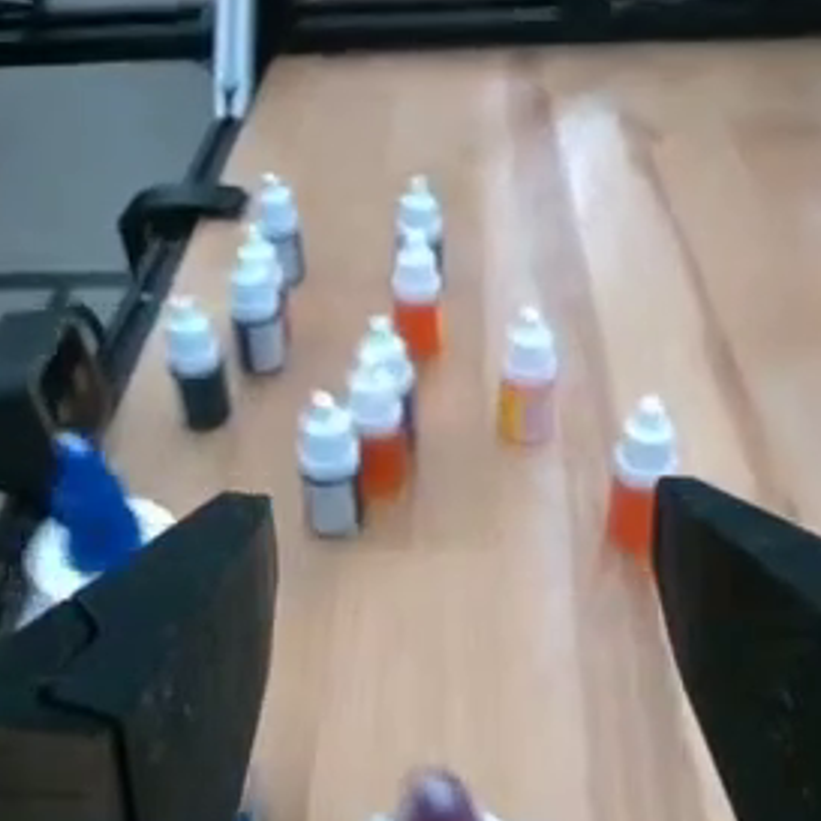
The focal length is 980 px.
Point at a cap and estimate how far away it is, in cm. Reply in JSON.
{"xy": [184, 329], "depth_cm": 33.5}
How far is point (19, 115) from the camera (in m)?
2.773
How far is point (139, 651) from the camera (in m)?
0.067
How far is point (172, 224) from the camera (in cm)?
48.4
